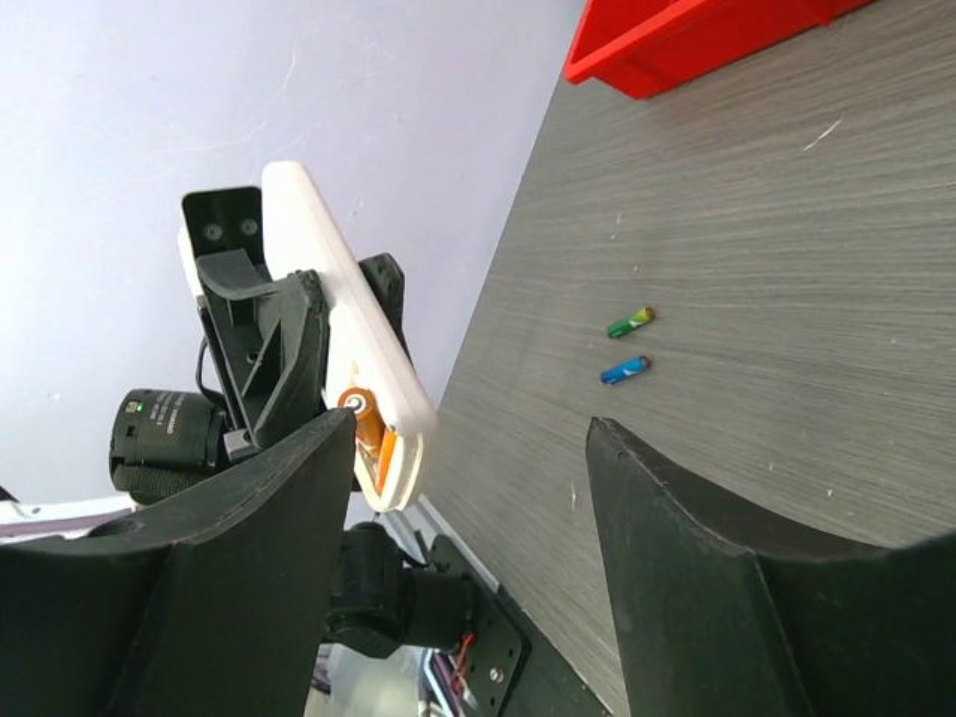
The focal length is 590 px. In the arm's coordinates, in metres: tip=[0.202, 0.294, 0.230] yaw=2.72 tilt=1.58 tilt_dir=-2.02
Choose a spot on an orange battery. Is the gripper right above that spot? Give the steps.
Orange battery: pixel (374, 436)
Going straight down, the gripper lands at: (938, 584)
Offset right in the image ≈ -0.039 m
Offset up in the image ≈ 0.016 m
Image right, in the arm's axes = (cos(yaw), sin(yaw)) = (cos(2.72), sin(2.72)) = (-0.912, 0.409)
Image up, in the arm's axes = (-sin(yaw), cos(yaw)) = (-0.409, -0.912)
Move = offset right × image right + offset up × image up = -0.039 × (-0.912, 0.409) + 0.016 × (-0.409, -0.912) = (0.029, -0.031) m
Goal = tip + move = (0.202, 0.294) + (0.029, -0.031) = (0.231, 0.263) m
Distance to move = √(0.029² + (-0.031)²) = 0.042 m
Lined up (within 0.02 m)? 0.042 ≥ 0.02, so no
